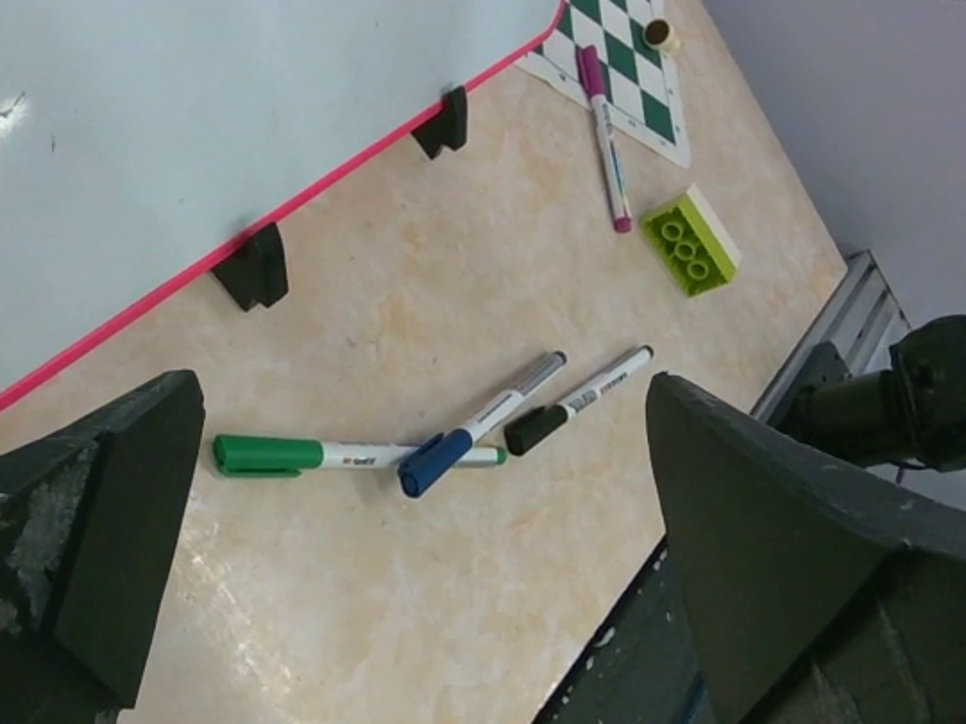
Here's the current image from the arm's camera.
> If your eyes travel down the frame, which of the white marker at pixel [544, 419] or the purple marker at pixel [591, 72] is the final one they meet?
the white marker
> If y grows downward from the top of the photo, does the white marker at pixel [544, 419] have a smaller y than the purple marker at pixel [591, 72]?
no
